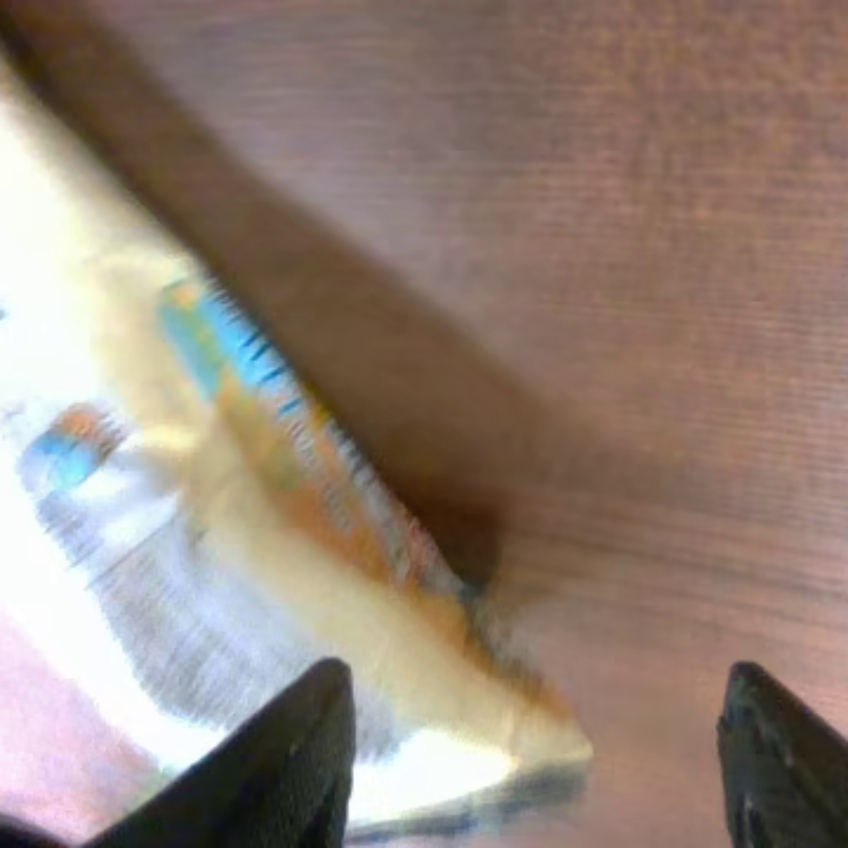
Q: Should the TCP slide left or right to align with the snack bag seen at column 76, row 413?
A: The side of the gripper that the snack bag is on is the left.
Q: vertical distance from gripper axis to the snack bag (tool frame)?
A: In gripper coordinates, the vertical delta from the gripper's pointing axis to the snack bag is 0.6 cm up.
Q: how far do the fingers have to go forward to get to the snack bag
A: Looking down the gripper's axis, the fingertips are behind the snack bag by 7.4 cm.
